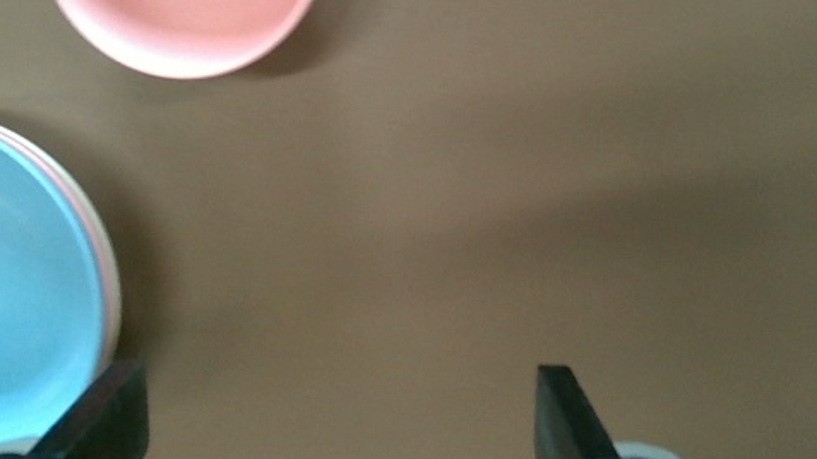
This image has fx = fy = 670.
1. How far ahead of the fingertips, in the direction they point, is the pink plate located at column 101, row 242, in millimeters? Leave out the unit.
185
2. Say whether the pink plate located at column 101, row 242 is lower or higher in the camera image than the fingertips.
higher
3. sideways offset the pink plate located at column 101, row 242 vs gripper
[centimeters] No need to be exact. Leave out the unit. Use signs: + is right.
-14
